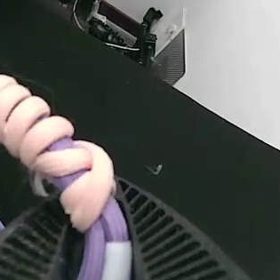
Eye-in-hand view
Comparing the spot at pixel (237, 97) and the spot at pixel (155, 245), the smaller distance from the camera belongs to the spot at pixel (155, 245).
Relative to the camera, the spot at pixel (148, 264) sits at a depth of 3.7in.
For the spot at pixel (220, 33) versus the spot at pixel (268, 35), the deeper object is the spot at pixel (220, 33).
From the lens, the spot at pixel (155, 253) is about 3.8in away.
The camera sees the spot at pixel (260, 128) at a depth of 37.9in.
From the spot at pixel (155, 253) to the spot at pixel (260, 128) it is 36.0in.
